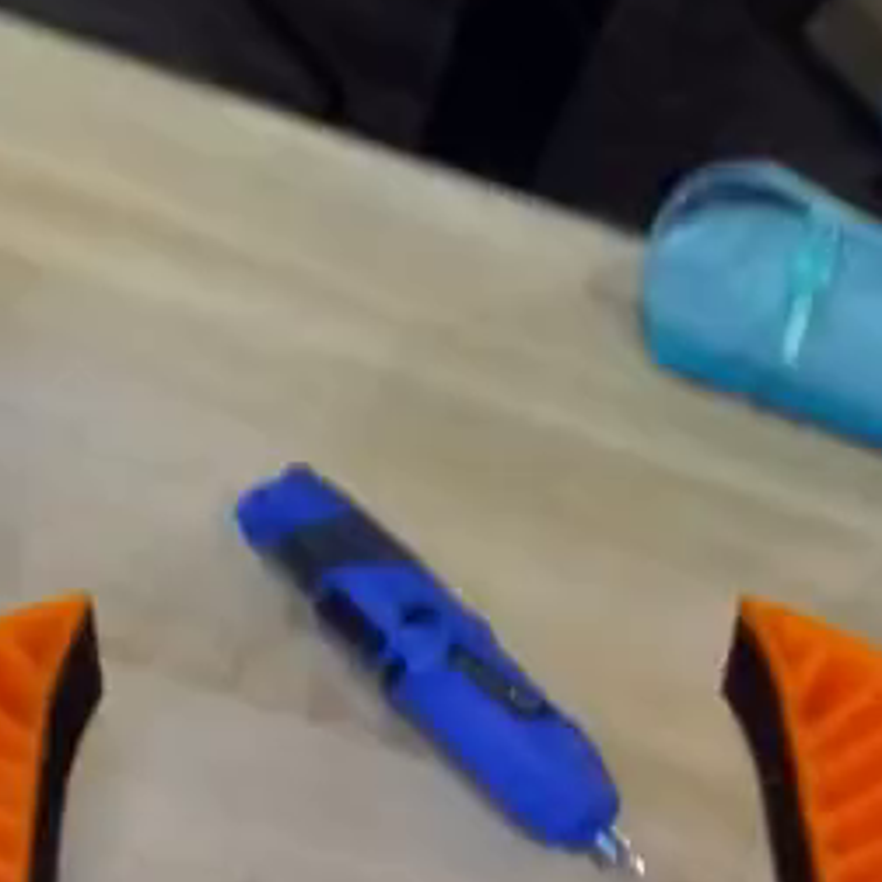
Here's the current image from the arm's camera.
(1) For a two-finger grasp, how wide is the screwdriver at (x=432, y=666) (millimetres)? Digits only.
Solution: 50
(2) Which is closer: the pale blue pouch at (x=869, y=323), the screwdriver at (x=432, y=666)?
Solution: screwdriver
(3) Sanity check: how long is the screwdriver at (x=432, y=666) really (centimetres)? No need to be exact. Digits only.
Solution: 23
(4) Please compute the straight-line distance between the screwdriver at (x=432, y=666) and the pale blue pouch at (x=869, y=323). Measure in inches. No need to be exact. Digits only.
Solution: 11
